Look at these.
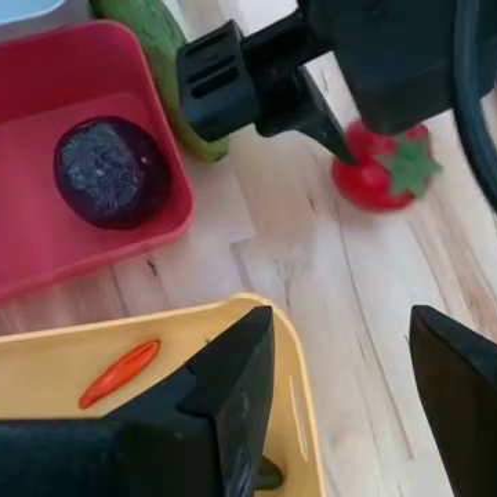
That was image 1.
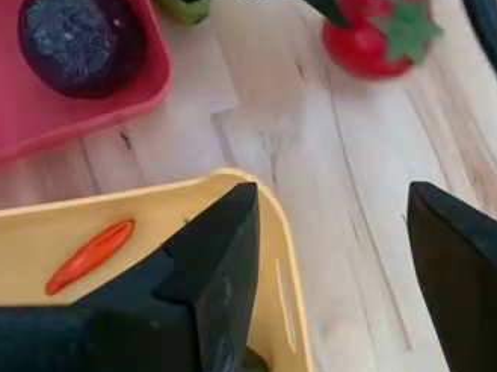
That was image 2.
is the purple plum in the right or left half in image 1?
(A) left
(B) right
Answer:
(A)
